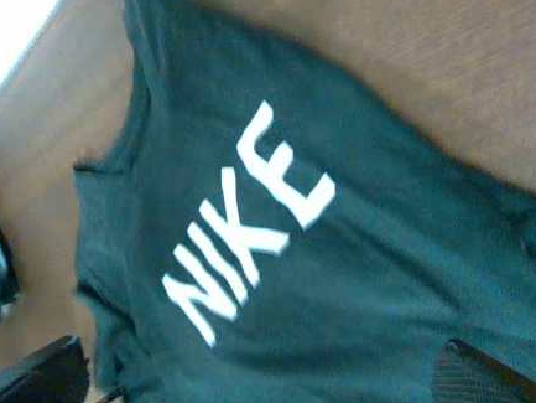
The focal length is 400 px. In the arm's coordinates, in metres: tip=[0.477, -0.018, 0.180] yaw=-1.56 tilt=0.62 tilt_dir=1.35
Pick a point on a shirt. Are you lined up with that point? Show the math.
Shirt: pixel (364, 274)
Where the gripper would land if lowered straight down: (432, 201)
Offset right in the image ≈ -0.040 m
Offset up in the image ≈ -0.061 m
Image right, in the arm's axes = (cos(yaw), sin(yaw)) = (cos(-1.56), sin(-1.56)) = (0.011, -1.000)
Image up, in the arm's axes = (-sin(yaw), cos(yaw)) = (1.000, 0.011)
Move = offset right × image right + offset up × image up = -0.040 × (0.011, -1.000) + (-0.061) × (1.000, 0.011) = (-0.061, 0.039) m
New position = tip + move = (0.477, -0.018) + (-0.061, 0.039) = (0.416, 0.021) m
Length of the move = √((-0.061)² + 0.039²) = 0.072 m
Lined up (within 0.02 m)? 0.072 ≥ 0.02, so no
